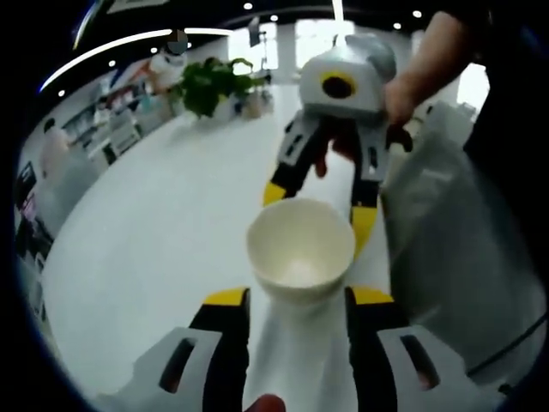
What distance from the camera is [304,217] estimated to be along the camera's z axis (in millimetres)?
137

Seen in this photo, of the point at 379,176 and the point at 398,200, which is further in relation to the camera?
the point at 398,200

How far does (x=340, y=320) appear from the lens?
0.577 ft

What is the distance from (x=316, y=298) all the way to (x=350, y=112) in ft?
0.505

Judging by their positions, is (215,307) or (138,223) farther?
(138,223)

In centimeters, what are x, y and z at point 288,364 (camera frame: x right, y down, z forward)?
(-0.5, 16.1, 14.3)

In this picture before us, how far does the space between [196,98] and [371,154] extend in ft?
2.254

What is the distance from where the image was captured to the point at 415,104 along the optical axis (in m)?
0.176

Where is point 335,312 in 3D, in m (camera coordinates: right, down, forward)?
(0.049, 0.117, 0.183)

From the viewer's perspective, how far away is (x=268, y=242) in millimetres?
127

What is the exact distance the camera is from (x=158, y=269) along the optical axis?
21.8 centimetres

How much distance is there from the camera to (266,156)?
42.7 centimetres

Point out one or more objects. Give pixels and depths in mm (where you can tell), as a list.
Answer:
- white table (171,232): 271 mm
- potted green plant (210,86): 491 mm
- white paper cup (300,248): 132 mm
- grey mesh chair (455,248)

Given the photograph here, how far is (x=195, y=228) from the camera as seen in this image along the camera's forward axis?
0.276m

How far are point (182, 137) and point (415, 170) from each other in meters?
0.804

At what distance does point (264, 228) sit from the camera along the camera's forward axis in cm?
12.9

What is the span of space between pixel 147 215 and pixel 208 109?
0.483m
